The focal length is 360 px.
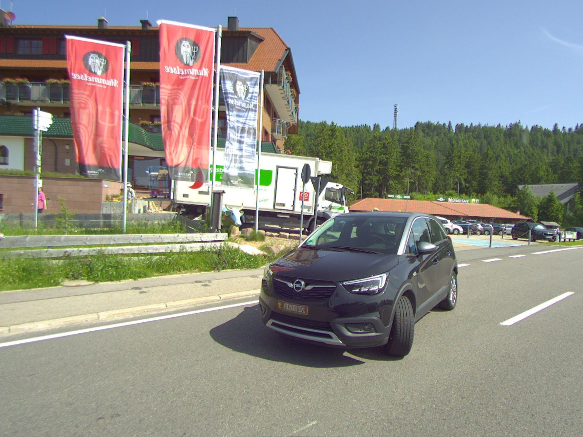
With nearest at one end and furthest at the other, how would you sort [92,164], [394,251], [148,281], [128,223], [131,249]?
[394,251], [148,281], [131,249], [92,164], [128,223]

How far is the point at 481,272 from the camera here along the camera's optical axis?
32.6ft

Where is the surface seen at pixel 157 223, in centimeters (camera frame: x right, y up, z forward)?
(-401, -13, 1079)

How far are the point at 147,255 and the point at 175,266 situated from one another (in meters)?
0.67

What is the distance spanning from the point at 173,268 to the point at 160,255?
454 mm

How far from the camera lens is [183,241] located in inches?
348

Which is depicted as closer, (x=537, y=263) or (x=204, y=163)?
(x=204, y=163)

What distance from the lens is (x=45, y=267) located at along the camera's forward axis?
6792mm

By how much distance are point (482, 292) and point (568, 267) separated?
22.2ft

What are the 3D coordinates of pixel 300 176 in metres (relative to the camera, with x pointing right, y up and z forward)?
(0.29, 1.23, 11.02)

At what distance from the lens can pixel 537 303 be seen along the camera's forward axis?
6.42 metres

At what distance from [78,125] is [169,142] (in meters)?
3.45

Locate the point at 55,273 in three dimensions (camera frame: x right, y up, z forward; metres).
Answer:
(-4.49, -1.01, 6.89)

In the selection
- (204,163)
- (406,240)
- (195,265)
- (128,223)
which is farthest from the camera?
(128,223)

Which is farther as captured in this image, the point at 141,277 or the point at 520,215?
the point at 520,215

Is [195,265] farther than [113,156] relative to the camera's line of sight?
No

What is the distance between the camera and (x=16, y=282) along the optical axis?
21.1ft

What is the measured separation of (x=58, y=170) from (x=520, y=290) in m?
23.5

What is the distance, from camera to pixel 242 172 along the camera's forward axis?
1297 centimetres

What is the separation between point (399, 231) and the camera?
4.42 metres

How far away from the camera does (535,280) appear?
875 cm

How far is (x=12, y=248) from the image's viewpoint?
7.56 meters

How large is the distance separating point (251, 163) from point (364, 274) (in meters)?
10.0
